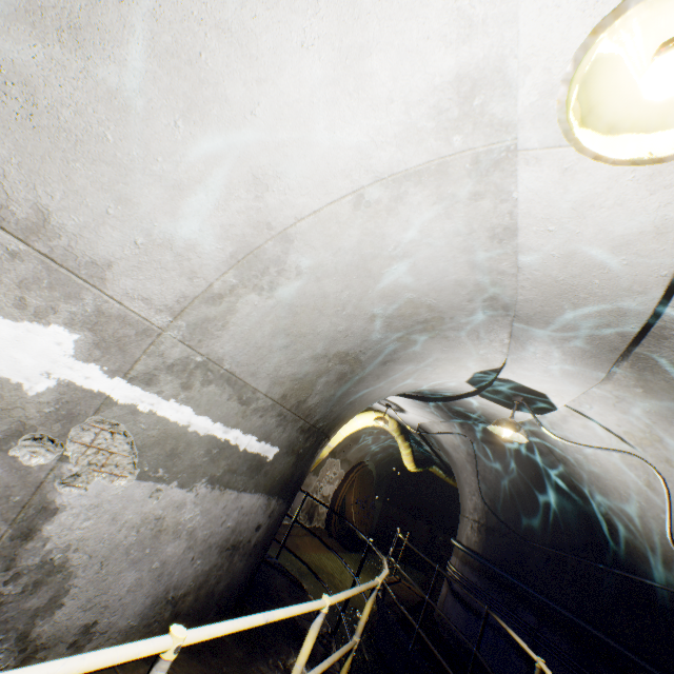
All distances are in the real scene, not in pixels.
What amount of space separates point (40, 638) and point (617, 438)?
542cm

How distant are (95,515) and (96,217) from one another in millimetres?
1920

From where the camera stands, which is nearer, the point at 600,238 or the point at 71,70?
the point at 71,70

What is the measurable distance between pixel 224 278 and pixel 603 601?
6306 mm

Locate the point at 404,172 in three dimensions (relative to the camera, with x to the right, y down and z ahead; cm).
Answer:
(41, -99, 203)

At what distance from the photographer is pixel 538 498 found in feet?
19.1

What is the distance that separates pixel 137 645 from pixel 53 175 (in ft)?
6.31

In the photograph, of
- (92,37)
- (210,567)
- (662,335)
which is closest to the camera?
(92,37)

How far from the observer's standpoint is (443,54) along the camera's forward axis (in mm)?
1527

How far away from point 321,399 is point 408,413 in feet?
16.1

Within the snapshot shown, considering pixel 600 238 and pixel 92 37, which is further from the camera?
pixel 600 238

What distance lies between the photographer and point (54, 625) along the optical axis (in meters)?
2.20

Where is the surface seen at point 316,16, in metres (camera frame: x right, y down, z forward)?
(-0.09, -1.37, 1.44)

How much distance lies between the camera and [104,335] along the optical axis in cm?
200

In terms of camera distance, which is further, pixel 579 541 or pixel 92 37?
pixel 579 541

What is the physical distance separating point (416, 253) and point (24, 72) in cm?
227

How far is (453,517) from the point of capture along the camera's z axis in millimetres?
17531

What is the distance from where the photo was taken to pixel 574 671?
4430 mm

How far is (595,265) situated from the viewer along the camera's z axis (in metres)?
2.09

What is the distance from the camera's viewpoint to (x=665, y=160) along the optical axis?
40.7 inches

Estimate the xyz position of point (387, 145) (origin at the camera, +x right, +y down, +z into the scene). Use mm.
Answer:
(283, -1081, 1906)

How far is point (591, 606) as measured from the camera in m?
4.67

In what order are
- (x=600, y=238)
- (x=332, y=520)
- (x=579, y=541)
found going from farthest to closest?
(x=332, y=520) → (x=579, y=541) → (x=600, y=238)
